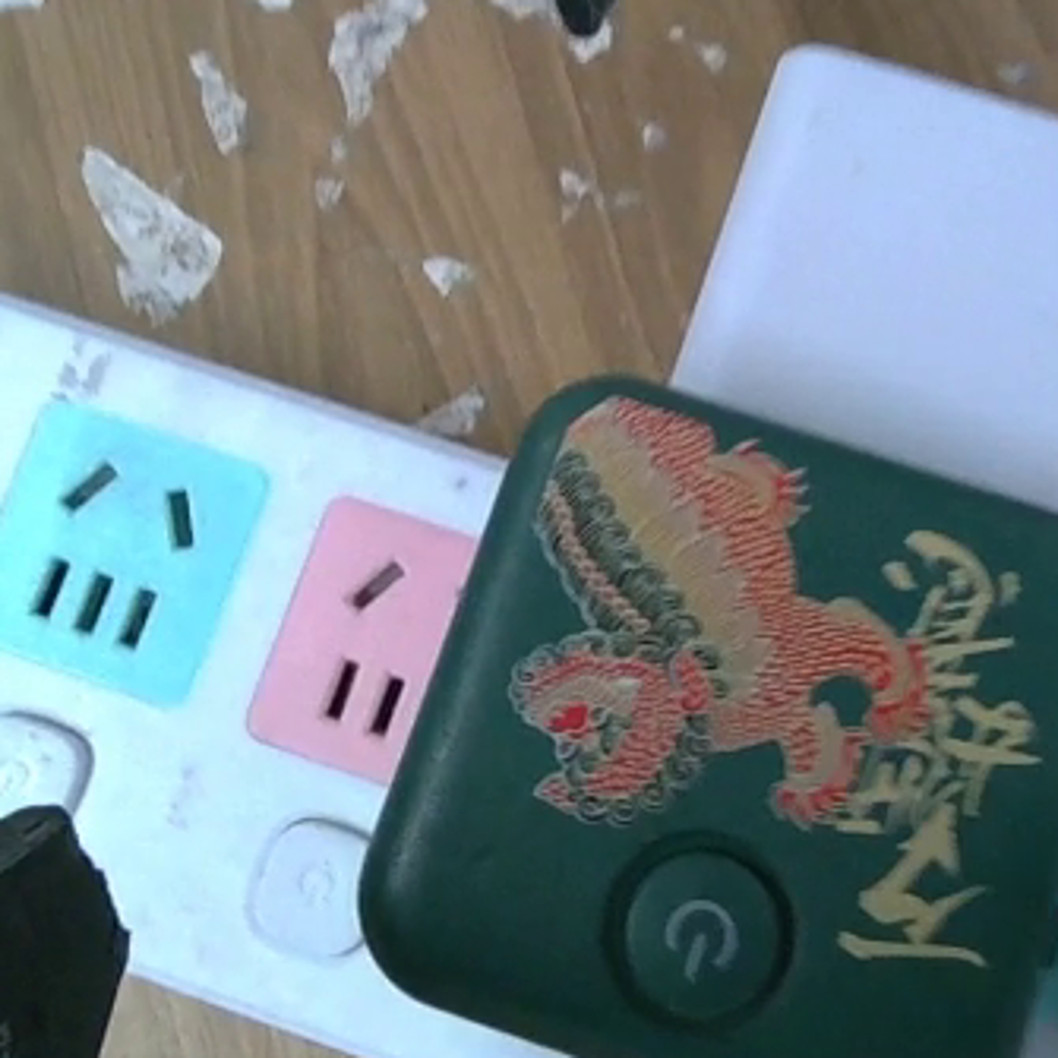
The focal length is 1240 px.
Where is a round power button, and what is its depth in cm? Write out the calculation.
Pixel: (702, 923)
Endpoints: (702, 851), (702, 1018)
Size in the image = 1018 − 851 = 167 px
Physical size ≈ 1.3 cm
Depth = focal length × physical size / size in the image = 1240 × 1.3 / 167 = 9.7 cm
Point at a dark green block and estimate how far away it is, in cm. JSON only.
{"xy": [775, 671], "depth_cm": 10.3}
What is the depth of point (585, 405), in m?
0.109
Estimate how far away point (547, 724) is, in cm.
10.2
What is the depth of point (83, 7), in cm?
21.4
